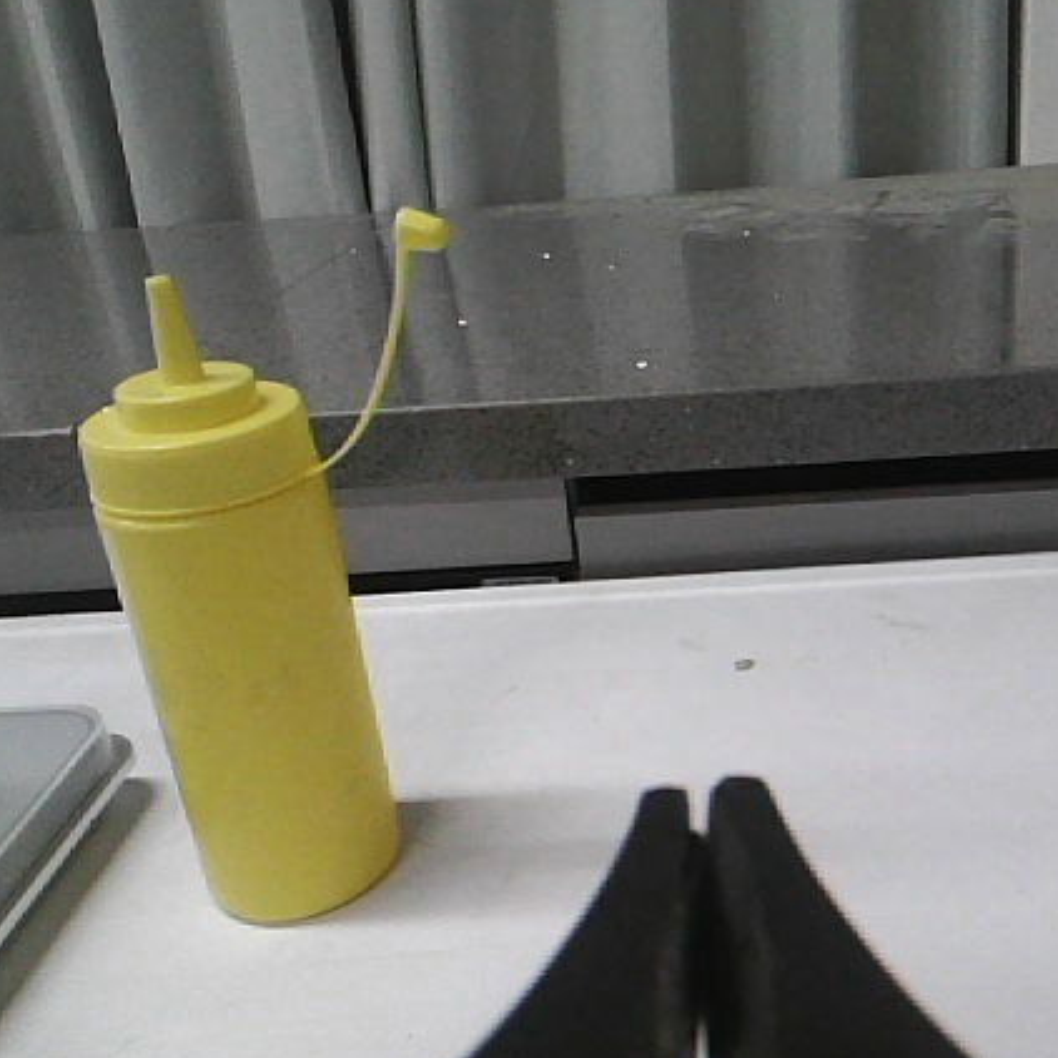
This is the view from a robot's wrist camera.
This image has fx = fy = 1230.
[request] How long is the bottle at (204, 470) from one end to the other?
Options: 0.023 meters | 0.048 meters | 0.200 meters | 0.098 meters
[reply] 0.200 meters
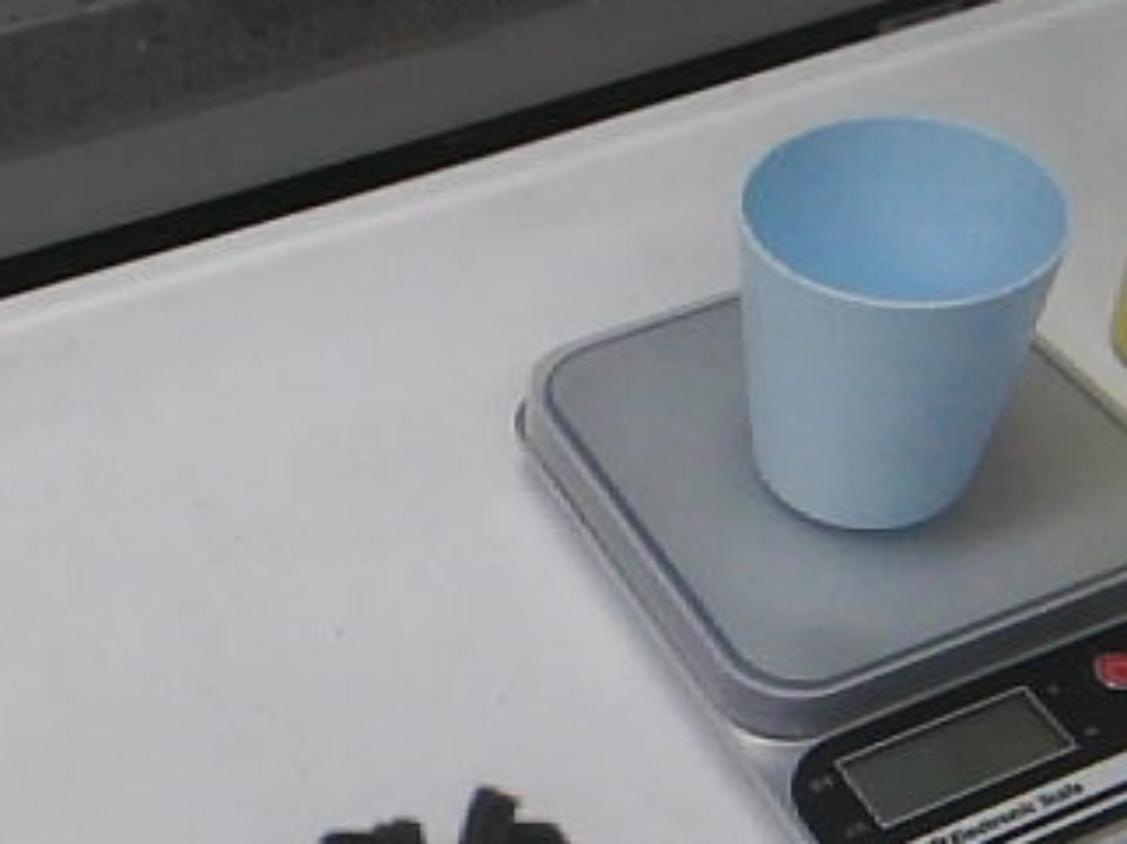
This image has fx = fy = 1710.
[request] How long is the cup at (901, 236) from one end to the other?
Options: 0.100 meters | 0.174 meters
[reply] 0.100 meters
